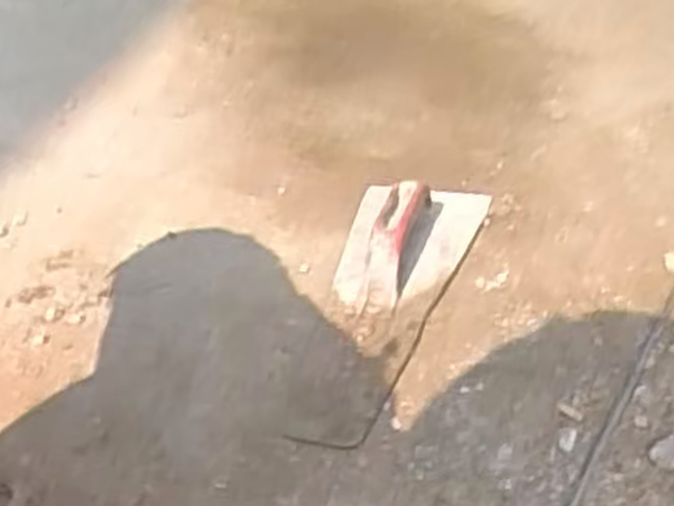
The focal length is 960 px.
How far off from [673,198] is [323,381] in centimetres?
34.5

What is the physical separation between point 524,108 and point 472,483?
46.9 cm

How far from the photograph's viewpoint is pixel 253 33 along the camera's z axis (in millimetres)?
1135

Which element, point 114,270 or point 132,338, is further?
point 114,270

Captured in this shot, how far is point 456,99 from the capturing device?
0.952 meters

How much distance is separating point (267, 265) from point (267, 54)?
400 millimetres

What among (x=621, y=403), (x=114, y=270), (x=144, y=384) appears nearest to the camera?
(x=621, y=403)

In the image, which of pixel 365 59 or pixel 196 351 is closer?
pixel 196 351

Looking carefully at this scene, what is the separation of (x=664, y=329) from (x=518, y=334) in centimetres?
10.3

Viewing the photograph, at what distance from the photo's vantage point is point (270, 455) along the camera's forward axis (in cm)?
61.6

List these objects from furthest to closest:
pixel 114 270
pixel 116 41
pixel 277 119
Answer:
pixel 116 41 > pixel 277 119 > pixel 114 270

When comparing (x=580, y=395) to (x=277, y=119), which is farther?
(x=277, y=119)

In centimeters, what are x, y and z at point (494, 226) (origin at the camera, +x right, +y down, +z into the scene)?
(13.0, -2.2, 78.1)

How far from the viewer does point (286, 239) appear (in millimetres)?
803

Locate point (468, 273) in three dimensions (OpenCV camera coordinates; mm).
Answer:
(102, 16, 736)

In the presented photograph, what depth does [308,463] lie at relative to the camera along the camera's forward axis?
0.606 m

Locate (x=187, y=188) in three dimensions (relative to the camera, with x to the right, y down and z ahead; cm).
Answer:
(-13.6, -5.9, 88.5)

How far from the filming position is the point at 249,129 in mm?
944

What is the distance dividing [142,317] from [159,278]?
5.4 centimetres

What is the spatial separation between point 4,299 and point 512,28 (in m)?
0.639

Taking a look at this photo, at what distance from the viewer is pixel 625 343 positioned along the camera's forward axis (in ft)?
2.162

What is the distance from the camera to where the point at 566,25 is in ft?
3.501

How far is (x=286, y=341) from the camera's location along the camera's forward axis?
694 mm
